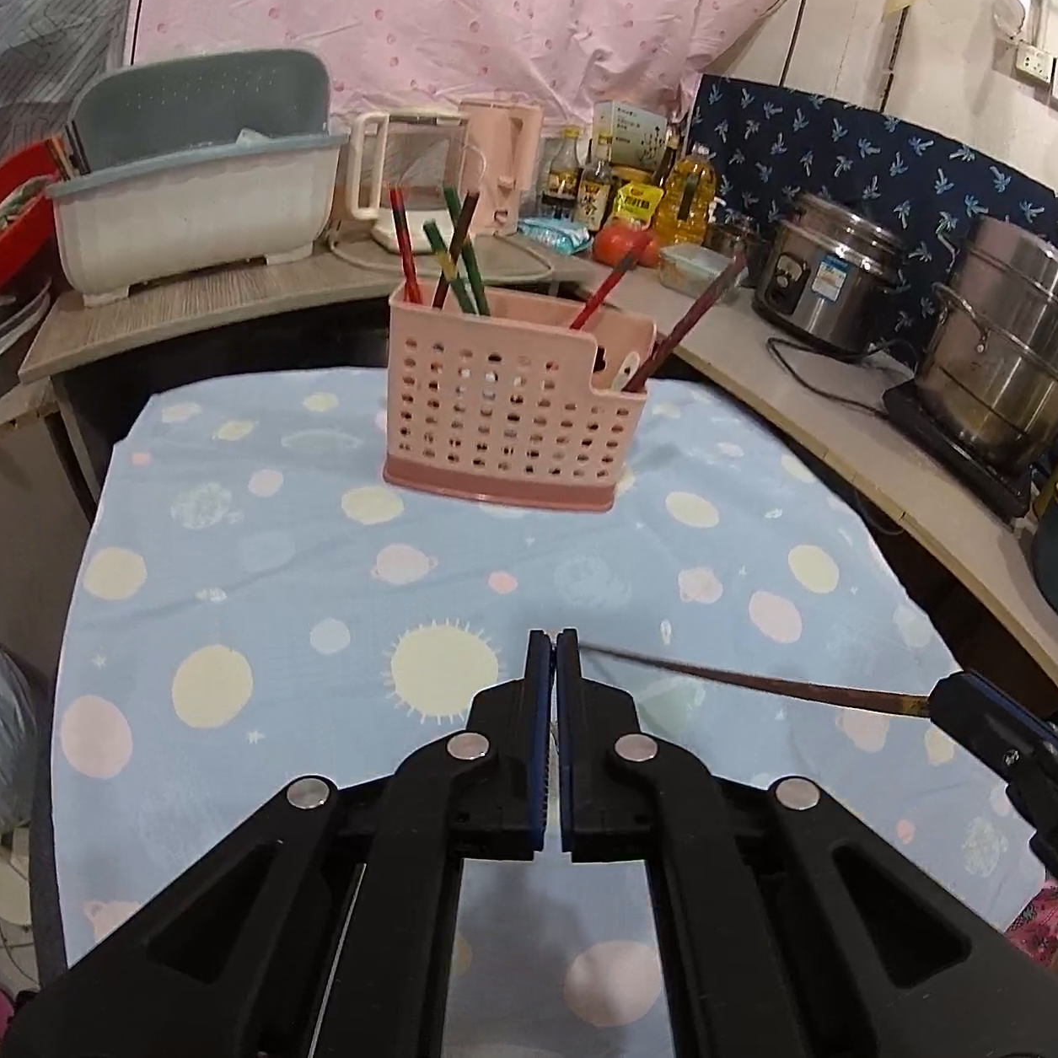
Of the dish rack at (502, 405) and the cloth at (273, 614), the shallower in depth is the cloth.
